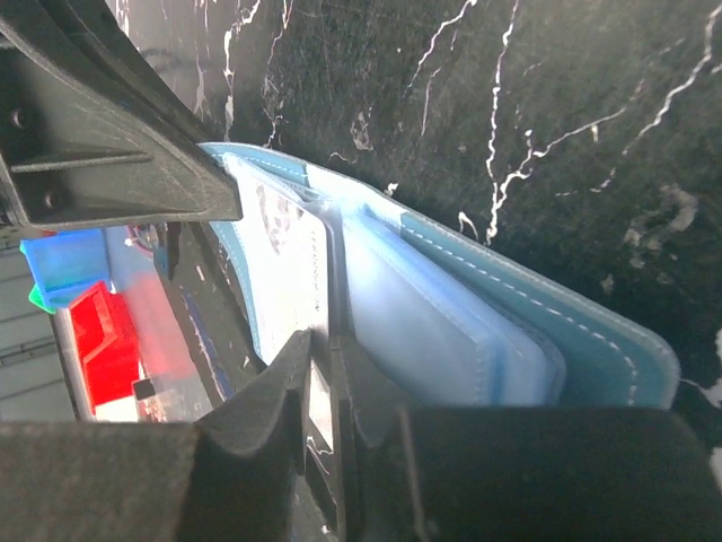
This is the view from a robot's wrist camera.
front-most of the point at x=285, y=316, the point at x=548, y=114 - The point at x=548, y=114
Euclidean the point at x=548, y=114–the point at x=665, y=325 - 4 centimetres
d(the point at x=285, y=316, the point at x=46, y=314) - 256 centimetres
